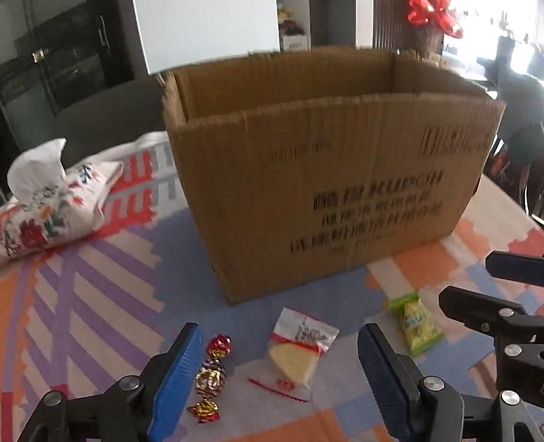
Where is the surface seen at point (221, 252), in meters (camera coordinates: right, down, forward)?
(-0.030, 0.018, 0.167)

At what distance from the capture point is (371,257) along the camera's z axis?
22.5cm

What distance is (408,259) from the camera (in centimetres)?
23.1

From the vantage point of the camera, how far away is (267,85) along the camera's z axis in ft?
0.79

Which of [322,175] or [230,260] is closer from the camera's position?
[322,175]

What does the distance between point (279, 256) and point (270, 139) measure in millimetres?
85

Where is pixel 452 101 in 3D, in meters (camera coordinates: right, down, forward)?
(0.104, -0.074, 0.132)

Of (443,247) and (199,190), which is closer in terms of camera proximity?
(199,190)

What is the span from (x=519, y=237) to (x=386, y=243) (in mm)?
194

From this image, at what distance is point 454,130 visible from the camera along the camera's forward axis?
0.15 meters

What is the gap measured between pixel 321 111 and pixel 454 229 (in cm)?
21.9

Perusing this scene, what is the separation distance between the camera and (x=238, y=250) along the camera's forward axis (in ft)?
0.56

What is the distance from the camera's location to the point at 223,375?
0.531 feet

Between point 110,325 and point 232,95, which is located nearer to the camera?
point 110,325

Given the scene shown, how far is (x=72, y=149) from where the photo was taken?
47.7 centimetres

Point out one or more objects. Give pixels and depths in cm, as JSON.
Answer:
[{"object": "open cardboard box", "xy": [330, 179], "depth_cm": 15.2}, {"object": "pale wedge", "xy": [296, 352], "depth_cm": 17.1}, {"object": "floral tissue pouch", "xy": [55, 199], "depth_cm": 26.4}, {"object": "green snack packet", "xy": [415, 320], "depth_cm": 17.6}]

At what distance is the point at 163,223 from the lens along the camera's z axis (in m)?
0.29
